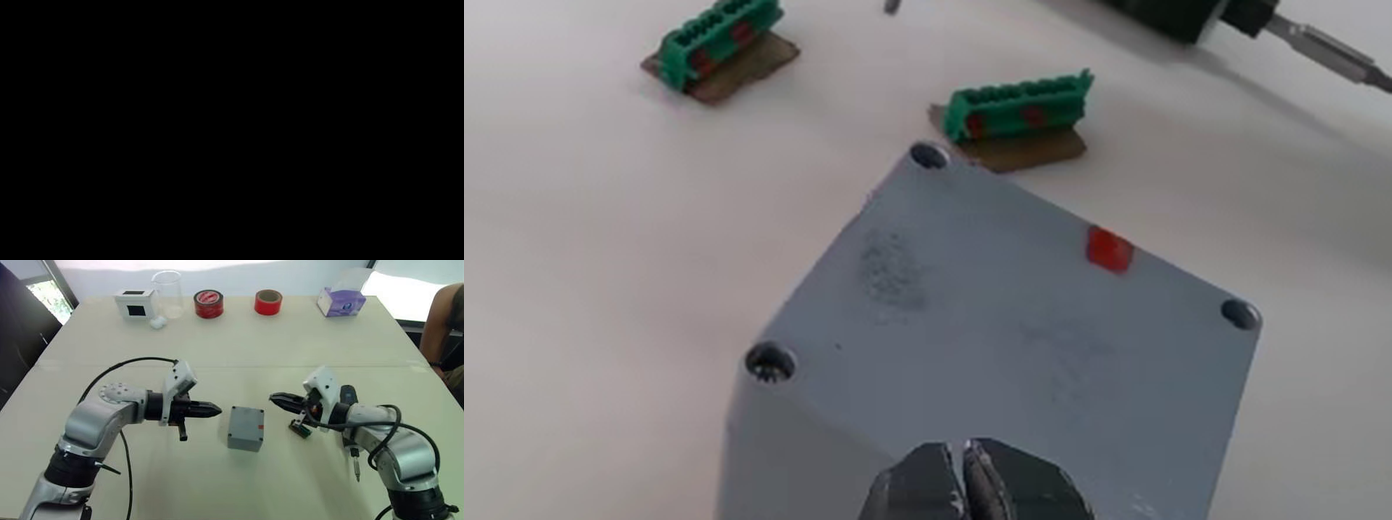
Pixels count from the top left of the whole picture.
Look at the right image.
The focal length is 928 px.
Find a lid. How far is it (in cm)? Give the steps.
Pixel: (1022, 305)
Endpoints: (820, 258), (1222, 455)
Span in pixels = sqrt((1222 - 820)**2 + (455 - 258)**2) = 448 px
Actual span ~ 7.3 cm
Depth = focal length * actual span / span in pixels = 928 * 7.3 / 448 = 15.1 cm
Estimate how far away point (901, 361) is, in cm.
14.5
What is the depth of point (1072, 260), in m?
0.167
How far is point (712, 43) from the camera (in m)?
0.246
